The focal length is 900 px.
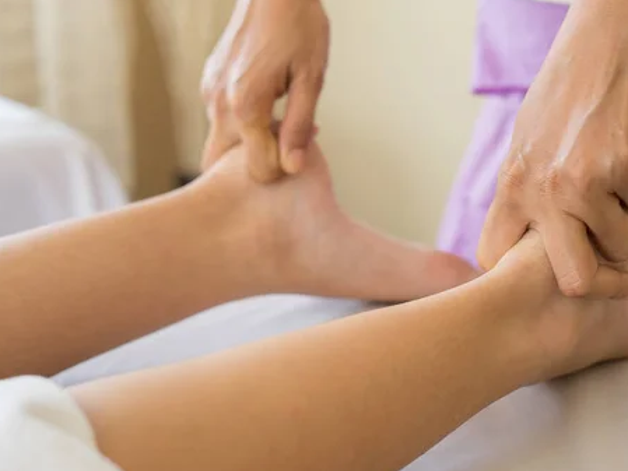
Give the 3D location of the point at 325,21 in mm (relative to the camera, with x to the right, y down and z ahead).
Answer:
(12, -225, 945)

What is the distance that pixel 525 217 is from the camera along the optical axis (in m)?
0.69

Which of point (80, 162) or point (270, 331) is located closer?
point (270, 331)

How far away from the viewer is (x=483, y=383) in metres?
0.65

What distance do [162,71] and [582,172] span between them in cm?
165

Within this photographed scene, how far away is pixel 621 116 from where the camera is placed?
620mm

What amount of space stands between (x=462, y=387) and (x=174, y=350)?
13.2 inches

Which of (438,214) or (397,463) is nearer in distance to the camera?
(397,463)

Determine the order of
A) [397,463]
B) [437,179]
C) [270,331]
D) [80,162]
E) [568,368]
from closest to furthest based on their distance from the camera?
[397,463] → [568,368] → [270,331] → [80,162] → [437,179]

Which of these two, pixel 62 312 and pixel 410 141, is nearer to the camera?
pixel 62 312

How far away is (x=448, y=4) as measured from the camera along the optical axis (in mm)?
1570

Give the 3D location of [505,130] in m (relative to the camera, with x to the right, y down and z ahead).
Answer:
(0.22, -0.12, 1.01)

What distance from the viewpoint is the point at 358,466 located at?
1.89ft

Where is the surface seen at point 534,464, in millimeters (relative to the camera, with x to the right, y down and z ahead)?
(160, 166, 645)

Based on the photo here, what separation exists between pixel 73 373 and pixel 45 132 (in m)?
0.47

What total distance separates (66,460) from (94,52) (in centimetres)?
146

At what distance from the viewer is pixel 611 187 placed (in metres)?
0.62

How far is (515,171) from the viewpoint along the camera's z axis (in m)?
0.66

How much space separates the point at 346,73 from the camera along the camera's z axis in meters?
1.82

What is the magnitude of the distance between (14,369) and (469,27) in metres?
1.06

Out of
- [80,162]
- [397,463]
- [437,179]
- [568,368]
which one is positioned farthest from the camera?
[437,179]

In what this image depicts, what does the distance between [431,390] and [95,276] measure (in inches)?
13.1

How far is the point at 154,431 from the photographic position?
20.7 inches
